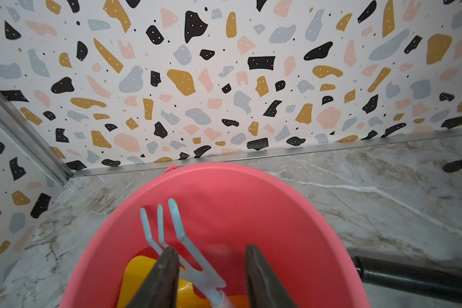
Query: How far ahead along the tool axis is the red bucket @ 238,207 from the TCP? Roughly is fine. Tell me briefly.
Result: The red bucket @ 238,207: 0.11 m.
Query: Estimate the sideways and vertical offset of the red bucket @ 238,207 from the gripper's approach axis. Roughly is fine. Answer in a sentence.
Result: In the end effector's frame, pointing the fingers straight at the red bucket @ 238,207 calls for a shift of 0.03 m to the right and 0.07 m down.
